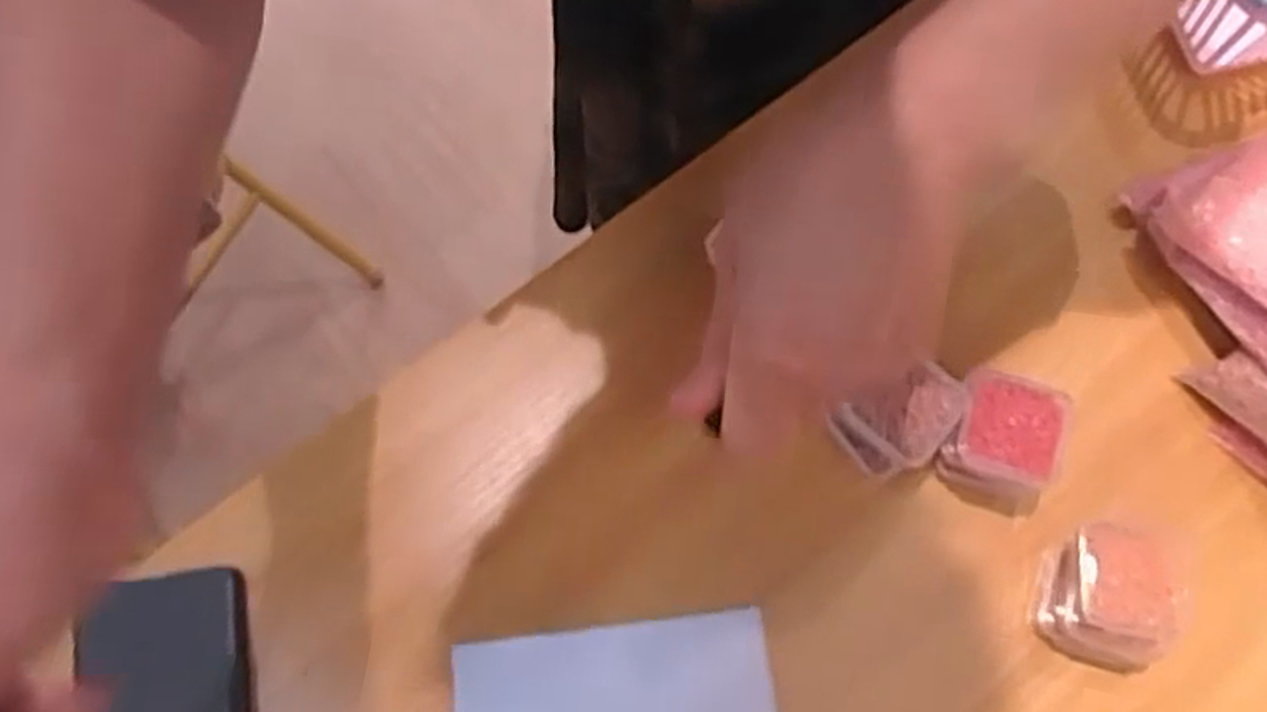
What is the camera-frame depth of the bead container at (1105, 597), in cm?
43.9
